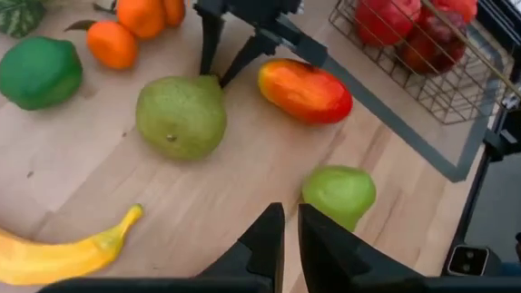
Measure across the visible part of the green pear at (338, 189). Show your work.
Actual size ≈ 6.6 cm
Edge pixels: (312, 171), (367, 208)
Size in pixels = √((367 − 312)² + (208 − 171)²) = 66 px
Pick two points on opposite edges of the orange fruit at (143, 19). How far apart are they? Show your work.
Actual size ≈ 4.1 cm
Edge pixels: (118, 19), (164, 19)
Size in pixels = 164 − 118 = 46 px
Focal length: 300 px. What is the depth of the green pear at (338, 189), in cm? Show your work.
Distance from the camera = focal length × actual size ÷ size in pixels = 300 × 6.6 ÷ 66 = 30.0 cm
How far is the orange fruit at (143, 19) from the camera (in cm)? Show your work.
Distance from the camera = focal length × actual size ÷ size in pixels = 300 × 4.1 ÷ 46 = 26.7 cm
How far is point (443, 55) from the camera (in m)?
0.366
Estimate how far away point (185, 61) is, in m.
0.323
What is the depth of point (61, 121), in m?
0.270
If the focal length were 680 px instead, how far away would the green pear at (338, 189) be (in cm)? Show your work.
Distance from the camera = focal length × actual size ÷ size in pixels = 680 × 6.6 ÷ 66 = 68.0 cm
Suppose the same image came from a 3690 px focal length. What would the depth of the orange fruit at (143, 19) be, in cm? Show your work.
Distance from the camera = focal length × actual size ÷ size in pixels = 3690 × 4.1 ÷ 46 = 328.9 cm
